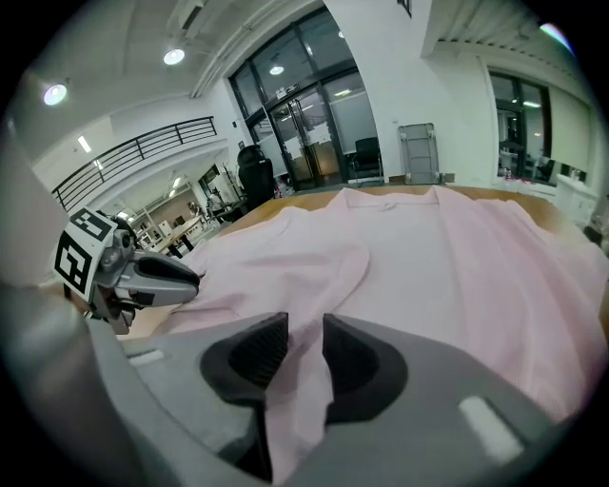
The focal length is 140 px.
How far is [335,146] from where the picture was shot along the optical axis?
304.0 centimetres

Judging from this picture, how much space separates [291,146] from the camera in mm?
3538

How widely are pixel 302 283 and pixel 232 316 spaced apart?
0.296 ft

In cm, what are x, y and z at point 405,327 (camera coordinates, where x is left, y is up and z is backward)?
(-7.4, -6.2, -8.5)

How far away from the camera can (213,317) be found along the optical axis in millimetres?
149

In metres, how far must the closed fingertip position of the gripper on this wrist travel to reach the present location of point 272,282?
0.070

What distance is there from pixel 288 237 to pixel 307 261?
0.081 meters

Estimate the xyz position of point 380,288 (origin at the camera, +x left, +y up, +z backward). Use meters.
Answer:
(-0.070, -0.042, -0.123)

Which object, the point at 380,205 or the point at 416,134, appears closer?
the point at 380,205

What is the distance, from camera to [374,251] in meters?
0.170

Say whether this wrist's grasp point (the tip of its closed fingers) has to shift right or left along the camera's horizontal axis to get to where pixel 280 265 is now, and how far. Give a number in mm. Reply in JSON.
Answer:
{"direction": "left", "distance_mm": 28}

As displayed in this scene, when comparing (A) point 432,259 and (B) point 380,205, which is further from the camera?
(B) point 380,205

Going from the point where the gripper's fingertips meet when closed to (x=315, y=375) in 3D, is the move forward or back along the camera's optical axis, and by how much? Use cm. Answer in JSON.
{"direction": "back", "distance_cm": 2.8}

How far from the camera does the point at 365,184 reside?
2.981 meters

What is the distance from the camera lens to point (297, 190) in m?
4.366

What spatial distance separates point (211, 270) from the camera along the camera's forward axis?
225 millimetres

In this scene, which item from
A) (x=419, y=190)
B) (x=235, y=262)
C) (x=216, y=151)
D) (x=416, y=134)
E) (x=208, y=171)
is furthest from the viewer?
(x=208, y=171)

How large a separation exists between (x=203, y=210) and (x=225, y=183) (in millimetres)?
1737

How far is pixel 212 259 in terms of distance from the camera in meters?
0.261

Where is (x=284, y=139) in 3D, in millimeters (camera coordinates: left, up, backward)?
(584, 2971, -3510)

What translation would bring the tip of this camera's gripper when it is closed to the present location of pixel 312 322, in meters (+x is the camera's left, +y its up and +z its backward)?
(-0.013, -0.014, -0.006)

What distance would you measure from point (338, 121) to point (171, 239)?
3.816 metres

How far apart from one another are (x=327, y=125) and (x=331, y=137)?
0.313 metres

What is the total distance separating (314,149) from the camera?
3.338 m

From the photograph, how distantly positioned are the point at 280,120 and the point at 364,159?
8.439 feet

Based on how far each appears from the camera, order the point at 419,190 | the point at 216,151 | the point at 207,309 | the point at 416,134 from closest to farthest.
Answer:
the point at 207,309
the point at 419,190
the point at 416,134
the point at 216,151
